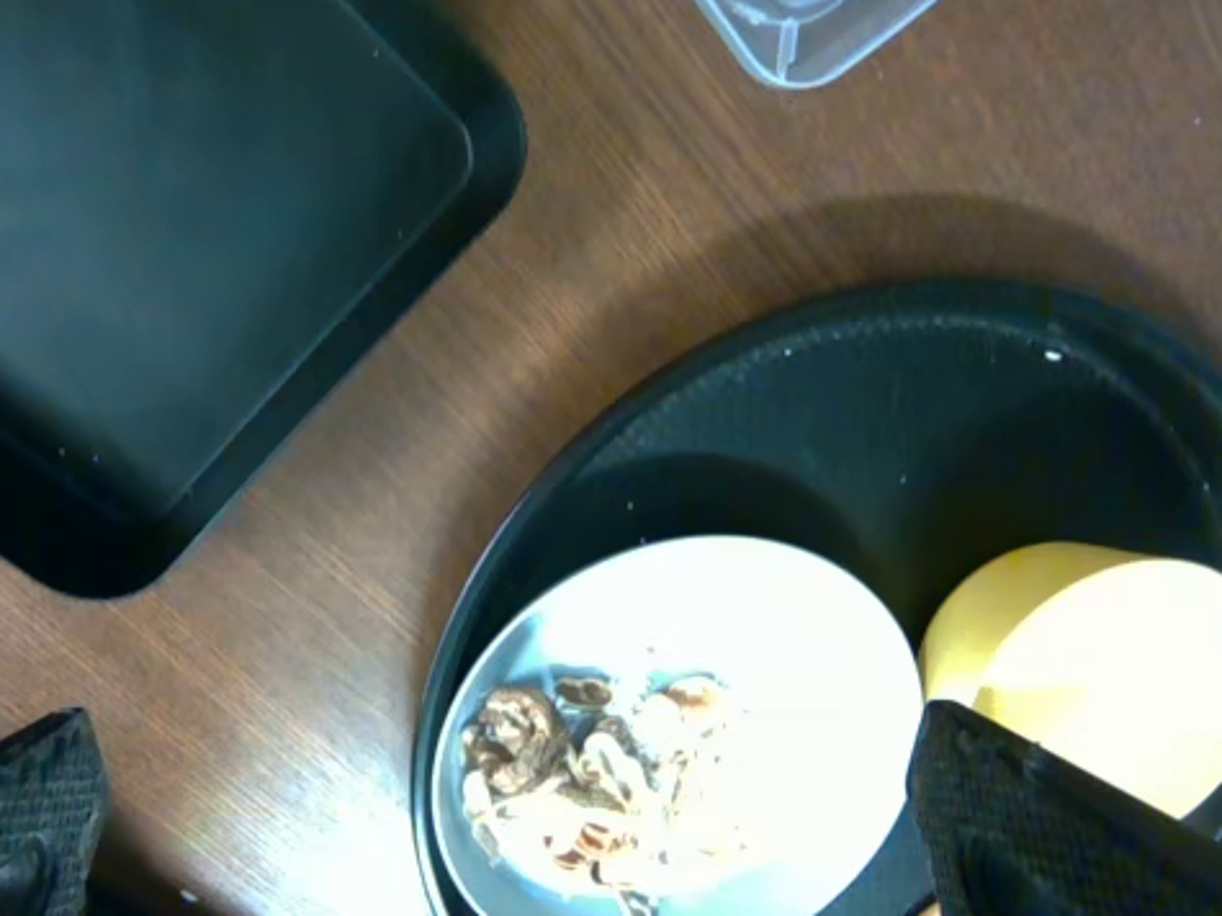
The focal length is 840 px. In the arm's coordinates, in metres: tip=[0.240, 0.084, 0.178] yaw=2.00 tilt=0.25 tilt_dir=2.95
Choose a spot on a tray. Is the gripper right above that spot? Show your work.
Tray: pixel (932, 425)
Where the gripper would land: (426, 416)
Gap right in the picture ≈ 0.183 m
Gap up in the picture ≈ -0.006 m
Picture right, in the arm's axes = (cos(yaw), sin(yaw)) = (cos(2.00), sin(2.00)) = (-0.416, 0.909)
Picture up, in the arm's axes = (-sin(yaw), cos(yaw)) = (-0.909, -0.416)
Move = gap right × picture right + gap up × picture up = 0.183 × (-0.416, 0.909) + (-0.006) × (-0.909, -0.416) = (-0.071, 0.169) m
Goal = tip + move = (0.240, 0.084) + (-0.071, 0.169) = (0.169, 0.253) m
Distance to move = √((-0.071)² + 0.169²) = 0.183 m
Lined up (within 0.02 m)? 0.183 ≥ 0.02, so no
